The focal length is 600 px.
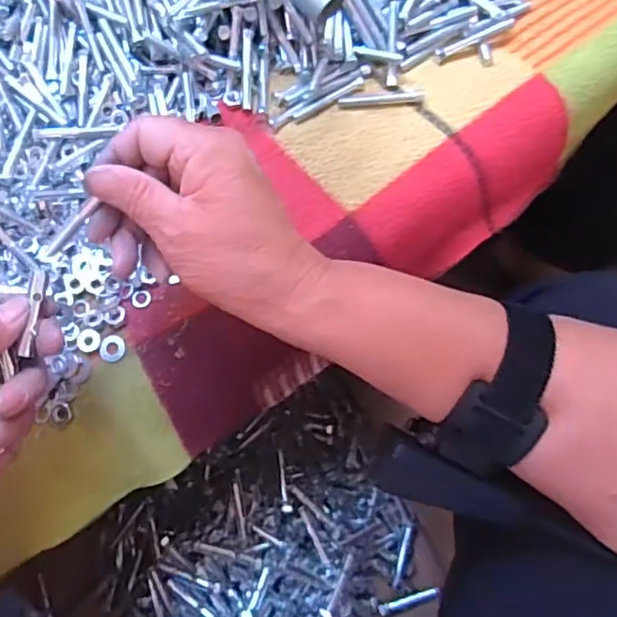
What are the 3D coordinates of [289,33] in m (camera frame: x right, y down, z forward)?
(-0.016, -0.204, 0.434)

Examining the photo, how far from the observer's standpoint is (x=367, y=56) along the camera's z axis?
0.438 meters

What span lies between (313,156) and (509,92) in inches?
5.78

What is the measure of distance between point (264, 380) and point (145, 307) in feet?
0.305

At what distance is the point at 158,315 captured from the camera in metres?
0.372

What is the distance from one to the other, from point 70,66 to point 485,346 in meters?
0.331

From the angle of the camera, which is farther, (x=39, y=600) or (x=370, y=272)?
(x=39, y=600)

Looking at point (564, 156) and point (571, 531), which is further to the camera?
point (564, 156)

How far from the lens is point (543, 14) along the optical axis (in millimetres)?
475

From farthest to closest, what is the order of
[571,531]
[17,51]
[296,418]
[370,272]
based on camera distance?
[296,418] > [17,51] > [571,531] > [370,272]

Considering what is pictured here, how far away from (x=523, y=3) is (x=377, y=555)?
48.4 cm

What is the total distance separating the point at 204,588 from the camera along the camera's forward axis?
1.658ft

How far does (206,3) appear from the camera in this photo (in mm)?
399

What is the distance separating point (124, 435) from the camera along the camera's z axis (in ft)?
1.171

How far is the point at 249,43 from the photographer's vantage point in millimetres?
418

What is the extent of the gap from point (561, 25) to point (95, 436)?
1.451 ft

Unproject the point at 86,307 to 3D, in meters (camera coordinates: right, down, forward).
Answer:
(-0.147, -0.001, 0.372)

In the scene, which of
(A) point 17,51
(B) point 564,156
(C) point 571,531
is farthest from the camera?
(B) point 564,156

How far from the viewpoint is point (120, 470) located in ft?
1.180

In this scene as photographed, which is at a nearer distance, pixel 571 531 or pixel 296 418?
pixel 571 531

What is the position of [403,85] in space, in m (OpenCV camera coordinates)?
(0.065, -0.162, 0.442)

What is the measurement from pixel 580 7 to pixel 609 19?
0.022m

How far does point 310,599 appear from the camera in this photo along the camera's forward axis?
1.723 ft
